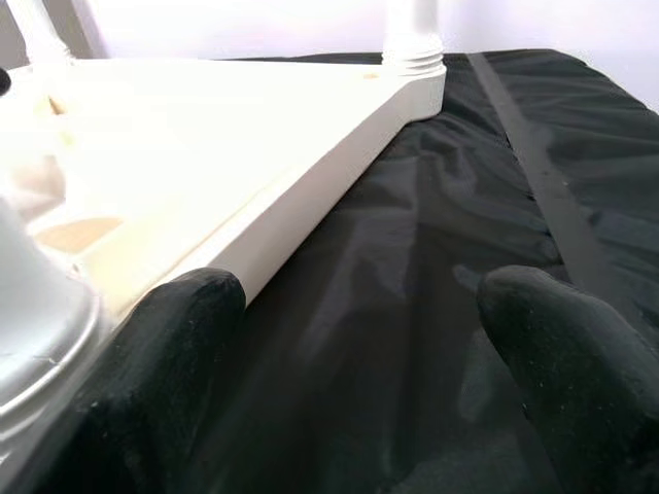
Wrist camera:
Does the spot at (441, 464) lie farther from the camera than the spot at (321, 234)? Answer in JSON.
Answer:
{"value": false}
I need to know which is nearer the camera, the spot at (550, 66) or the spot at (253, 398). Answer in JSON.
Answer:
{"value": "spot at (253, 398)"}
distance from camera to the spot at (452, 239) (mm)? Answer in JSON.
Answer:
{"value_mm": 187}
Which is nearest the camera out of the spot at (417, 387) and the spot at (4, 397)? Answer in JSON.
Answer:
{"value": "spot at (4, 397)"}
